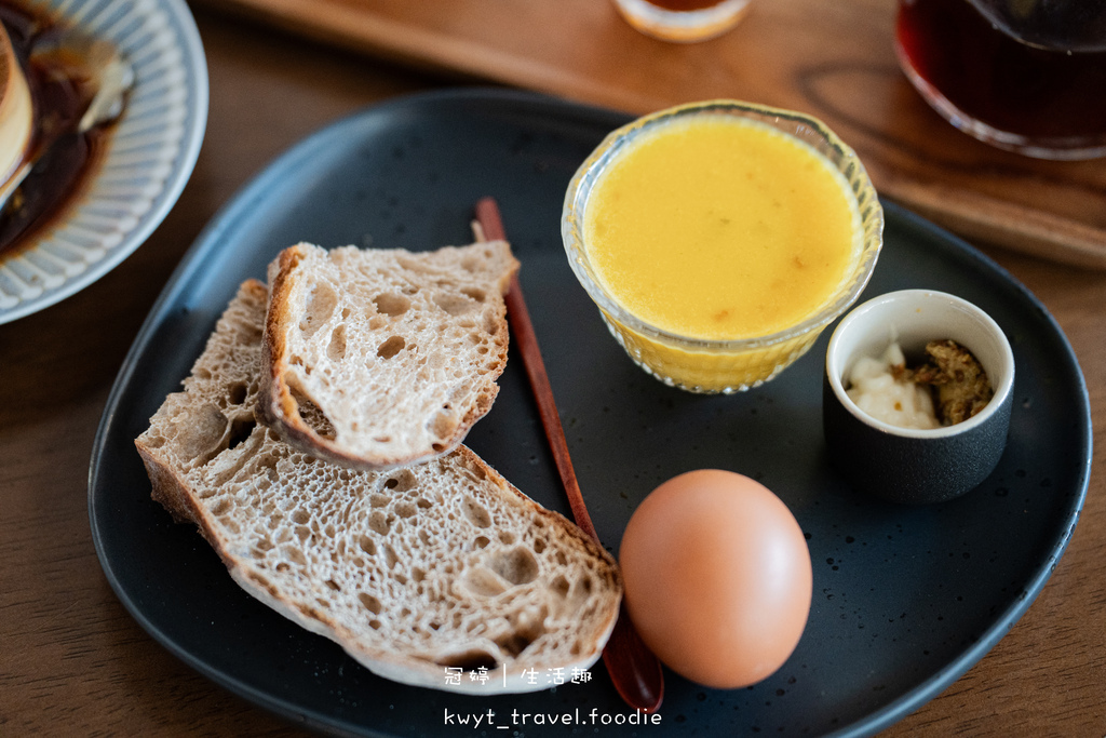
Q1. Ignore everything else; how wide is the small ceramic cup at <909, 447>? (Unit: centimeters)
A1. 4.4 centimeters

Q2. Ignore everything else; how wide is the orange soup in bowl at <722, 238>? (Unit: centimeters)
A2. 8.1 centimeters

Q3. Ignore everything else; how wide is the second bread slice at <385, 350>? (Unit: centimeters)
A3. 5.7 centimeters

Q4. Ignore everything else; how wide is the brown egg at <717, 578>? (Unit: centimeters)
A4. 4.1 centimeters

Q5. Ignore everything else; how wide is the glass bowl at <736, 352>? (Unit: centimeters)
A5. 7.6 centimeters

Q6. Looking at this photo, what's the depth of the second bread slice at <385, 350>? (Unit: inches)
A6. Roughly 12.7 inches.

